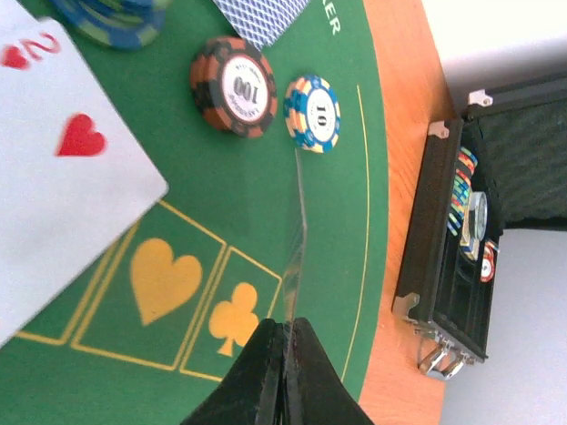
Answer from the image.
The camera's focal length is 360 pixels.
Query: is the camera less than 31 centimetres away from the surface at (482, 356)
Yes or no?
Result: No
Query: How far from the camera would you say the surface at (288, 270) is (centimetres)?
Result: 19.0 centimetres
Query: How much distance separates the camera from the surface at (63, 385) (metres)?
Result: 0.108 metres
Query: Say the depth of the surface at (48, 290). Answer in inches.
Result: 4.0 inches
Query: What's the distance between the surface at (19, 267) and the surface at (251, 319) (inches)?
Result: 4.0 inches
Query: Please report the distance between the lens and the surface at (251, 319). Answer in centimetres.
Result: 17.2 centimetres
